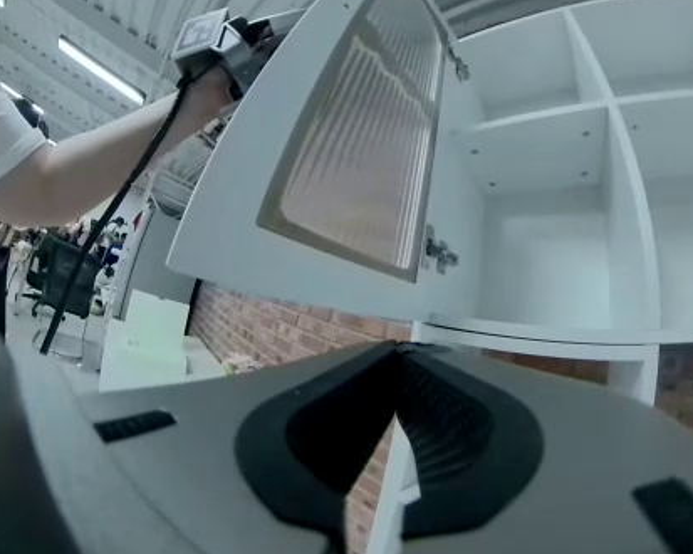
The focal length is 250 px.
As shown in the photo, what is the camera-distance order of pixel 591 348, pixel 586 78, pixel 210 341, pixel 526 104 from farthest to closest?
pixel 210 341 > pixel 526 104 > pixel 586 78 > pixel 591 348

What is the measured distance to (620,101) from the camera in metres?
0.16

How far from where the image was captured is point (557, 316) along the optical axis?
1.266 feet

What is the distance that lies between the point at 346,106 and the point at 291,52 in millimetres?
76

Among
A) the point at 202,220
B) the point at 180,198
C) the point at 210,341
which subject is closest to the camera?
the point at 202,220

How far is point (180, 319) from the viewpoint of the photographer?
1372mm

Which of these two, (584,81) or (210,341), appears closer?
(584,81)

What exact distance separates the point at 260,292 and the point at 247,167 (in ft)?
0.30

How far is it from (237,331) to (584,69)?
170.8 centimetres

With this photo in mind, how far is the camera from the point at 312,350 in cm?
95.5

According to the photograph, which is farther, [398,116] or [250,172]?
[398,116]

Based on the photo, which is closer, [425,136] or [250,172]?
[250,172]

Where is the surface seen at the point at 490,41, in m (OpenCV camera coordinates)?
(0.315, -0.532, 0.353)

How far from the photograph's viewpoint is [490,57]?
0.40 meters

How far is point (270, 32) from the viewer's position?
20.1cm

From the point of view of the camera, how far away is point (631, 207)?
0.18 m

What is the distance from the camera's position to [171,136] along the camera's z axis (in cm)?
24.8

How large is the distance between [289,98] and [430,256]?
26.2 cm

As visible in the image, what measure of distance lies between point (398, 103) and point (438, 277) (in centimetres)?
25.5

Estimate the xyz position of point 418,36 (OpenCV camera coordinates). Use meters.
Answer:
(0.107, -0.403, 0.292)

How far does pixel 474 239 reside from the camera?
1.524 ft

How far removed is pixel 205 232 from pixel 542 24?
0.71 meters

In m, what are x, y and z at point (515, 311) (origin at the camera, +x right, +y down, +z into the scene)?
(0.333, 0.084, 0.444)
